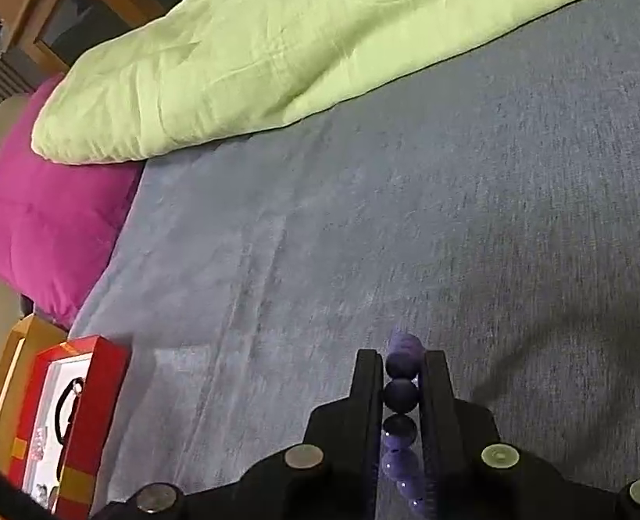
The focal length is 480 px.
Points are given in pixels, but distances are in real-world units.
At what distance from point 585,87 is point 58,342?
638mm

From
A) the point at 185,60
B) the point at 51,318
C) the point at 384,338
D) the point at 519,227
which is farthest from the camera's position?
the point at 51,318

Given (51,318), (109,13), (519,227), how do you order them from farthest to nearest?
(109,13), (51,318), (519,227)

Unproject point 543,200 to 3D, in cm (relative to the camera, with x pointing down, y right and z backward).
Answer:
(-2.5, 9.4, -18.6)

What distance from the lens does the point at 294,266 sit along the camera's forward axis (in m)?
0.290

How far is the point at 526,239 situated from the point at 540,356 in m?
0.053

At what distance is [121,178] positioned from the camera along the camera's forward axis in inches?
23.70

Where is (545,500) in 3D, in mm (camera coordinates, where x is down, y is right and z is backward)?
(37, 32, -60)

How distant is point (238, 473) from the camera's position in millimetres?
226

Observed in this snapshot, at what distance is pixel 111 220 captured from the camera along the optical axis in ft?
1.959

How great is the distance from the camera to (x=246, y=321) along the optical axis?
29.7 cm

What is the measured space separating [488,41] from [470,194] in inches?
5.52

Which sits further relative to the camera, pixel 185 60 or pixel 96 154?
pixel 96 154

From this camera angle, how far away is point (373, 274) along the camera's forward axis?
238 mm

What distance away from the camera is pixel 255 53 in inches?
14.69

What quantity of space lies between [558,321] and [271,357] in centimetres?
15.6

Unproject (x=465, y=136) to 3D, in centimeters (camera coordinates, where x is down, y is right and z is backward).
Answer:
(-6.7, 7.8, -24.6)

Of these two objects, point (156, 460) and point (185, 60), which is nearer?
point (156, 460)

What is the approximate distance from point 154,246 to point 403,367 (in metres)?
0.421

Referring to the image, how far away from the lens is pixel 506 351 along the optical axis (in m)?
0.163

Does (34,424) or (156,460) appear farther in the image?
(34,424)

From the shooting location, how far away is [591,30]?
0.220 metres

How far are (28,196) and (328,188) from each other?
0.520 m
